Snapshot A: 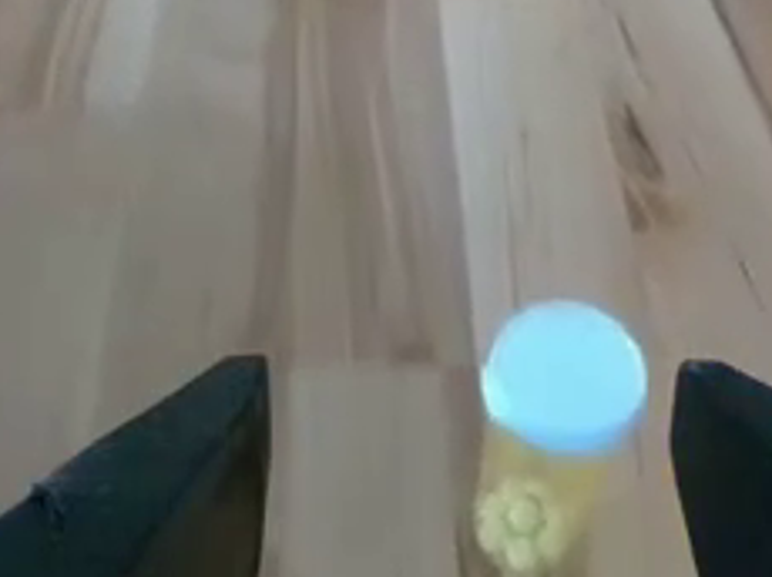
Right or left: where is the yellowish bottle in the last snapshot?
right
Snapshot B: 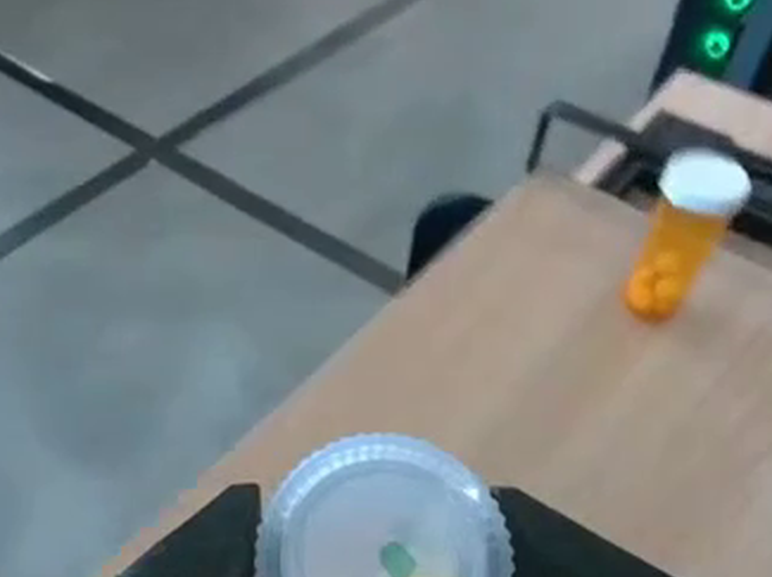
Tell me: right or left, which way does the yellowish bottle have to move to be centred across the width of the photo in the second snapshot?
left
